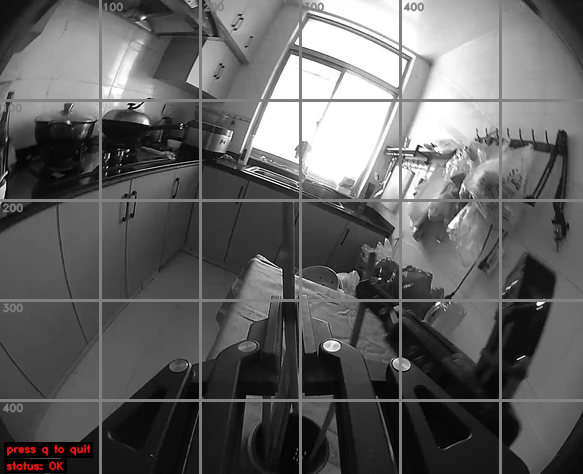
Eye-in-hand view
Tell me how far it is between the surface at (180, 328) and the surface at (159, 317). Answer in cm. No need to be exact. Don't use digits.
Fourteen centimetres.

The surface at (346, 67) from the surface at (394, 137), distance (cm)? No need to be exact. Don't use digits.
Eighty-four centimetres.

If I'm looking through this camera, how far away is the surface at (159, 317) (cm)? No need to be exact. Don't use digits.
One hundred six centimetres.

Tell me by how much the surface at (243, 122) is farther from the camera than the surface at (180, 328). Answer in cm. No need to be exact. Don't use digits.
Seventy-two centimetres.

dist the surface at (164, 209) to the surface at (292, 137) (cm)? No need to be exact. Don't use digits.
One hundred thirty-six centimetres.

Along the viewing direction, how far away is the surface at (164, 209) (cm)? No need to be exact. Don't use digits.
One hundred thirteen centimetres.

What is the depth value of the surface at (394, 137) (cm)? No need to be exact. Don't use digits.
One hundred seventy-three centimetres.

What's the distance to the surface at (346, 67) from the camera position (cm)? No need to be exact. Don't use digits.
One hundred sixty centimetres.

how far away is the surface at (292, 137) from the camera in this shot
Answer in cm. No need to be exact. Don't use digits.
One hundred ninety-three centimetres.

